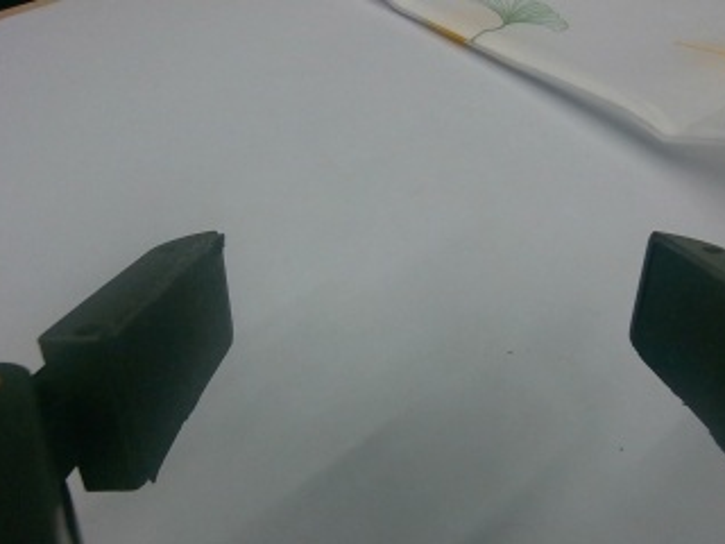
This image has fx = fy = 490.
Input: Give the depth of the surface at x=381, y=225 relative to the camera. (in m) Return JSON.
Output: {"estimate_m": 0.17}
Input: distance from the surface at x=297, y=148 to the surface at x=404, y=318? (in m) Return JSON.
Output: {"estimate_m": 0.10}
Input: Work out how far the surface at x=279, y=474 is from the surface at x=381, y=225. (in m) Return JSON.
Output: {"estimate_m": 0.09}
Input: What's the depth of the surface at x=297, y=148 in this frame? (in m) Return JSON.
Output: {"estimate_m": 0.21}
